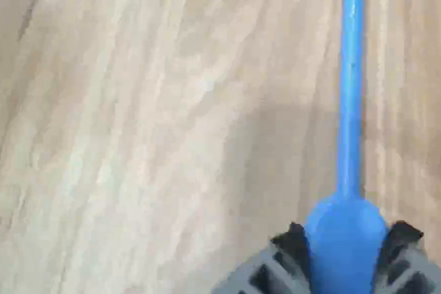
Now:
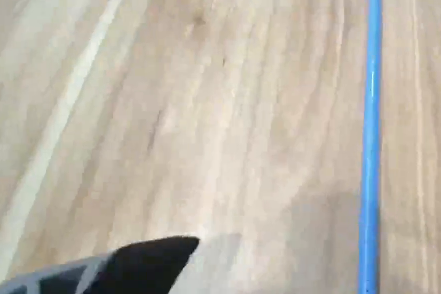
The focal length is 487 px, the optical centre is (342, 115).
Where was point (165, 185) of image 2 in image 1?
[38, 76]
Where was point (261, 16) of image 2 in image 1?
out of view
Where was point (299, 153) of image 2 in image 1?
[220, 42]
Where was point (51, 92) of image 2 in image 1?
out of view
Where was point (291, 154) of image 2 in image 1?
[210, 43]
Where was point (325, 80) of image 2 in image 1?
out of view
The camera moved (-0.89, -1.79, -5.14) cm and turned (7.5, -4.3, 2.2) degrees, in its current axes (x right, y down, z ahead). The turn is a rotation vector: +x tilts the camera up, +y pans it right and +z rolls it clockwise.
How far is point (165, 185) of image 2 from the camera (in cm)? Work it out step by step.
Same point in image 1: (38, 76)
Lens distortion: too large to triangulate
Estimated depth ~ 20.1 cm
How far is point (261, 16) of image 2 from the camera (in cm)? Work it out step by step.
Same point in image 1: out of view, so can't triangulate
Estimated depth ~ 26.2 cm
